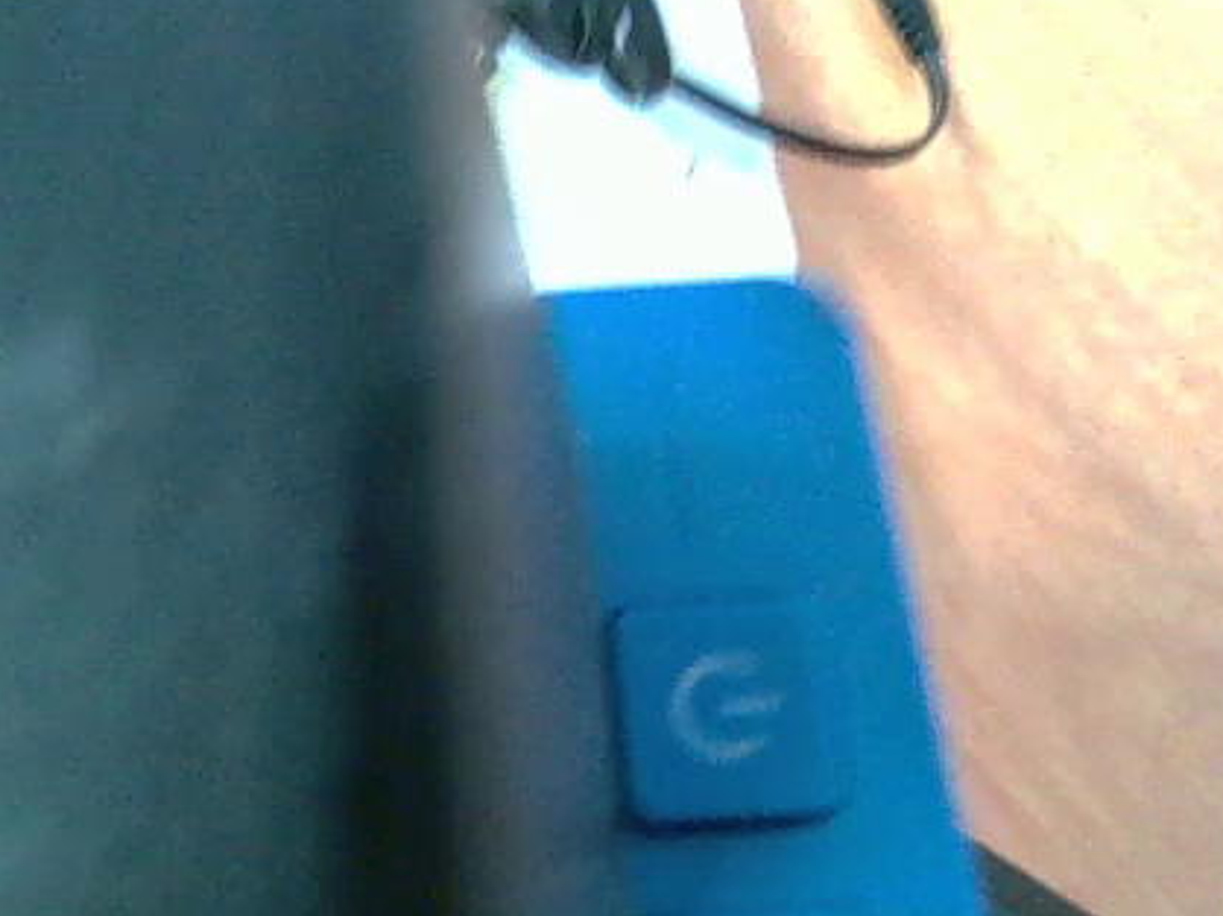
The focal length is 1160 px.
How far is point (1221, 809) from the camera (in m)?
0.145
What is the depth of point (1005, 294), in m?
0.174
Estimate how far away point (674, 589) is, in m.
0.066
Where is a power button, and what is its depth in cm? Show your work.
Pixel: (729, 738)
Endpoints: (724, 607), (736, 818)
Size in pixels = √((736 - 724)² + (818 - 607)²) = 211 px
True size ≈ 1.1 cm
Depth = focal length · true size / size in pixels = 1160 · 1.1 / 211 = 6.0 cm
